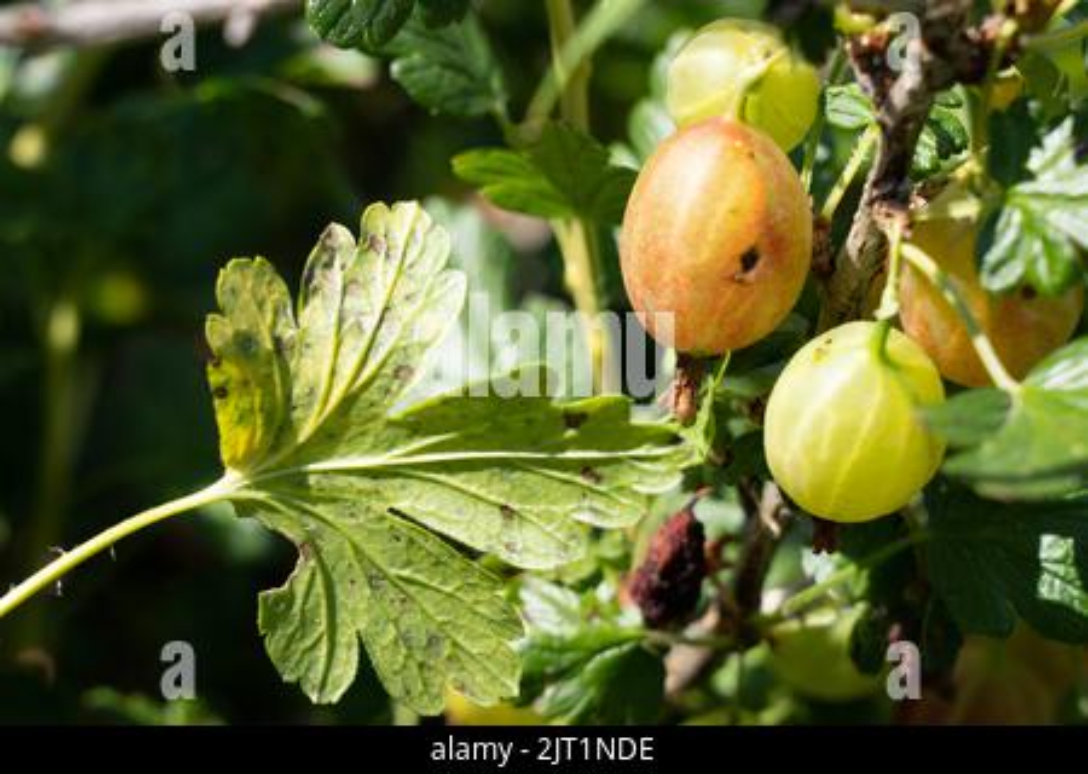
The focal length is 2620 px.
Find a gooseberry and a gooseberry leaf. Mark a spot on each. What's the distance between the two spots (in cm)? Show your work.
Gooseberry: pixel (716, 238), depth ≈ 24.4 cm
Gooseberry leaf: pixel (402, 465), depth ≈ 26.7 cm
Gap across the image ≈ 3.8 cm
Depth gap = 26.7 - 24.4 = 2.3 cm
Total distance = √(gap across the image² + depth gap²) = √(3.8² + 2.3²) = 4.4 cm
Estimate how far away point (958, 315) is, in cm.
24.3
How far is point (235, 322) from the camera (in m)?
0.262
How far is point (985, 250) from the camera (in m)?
0.238
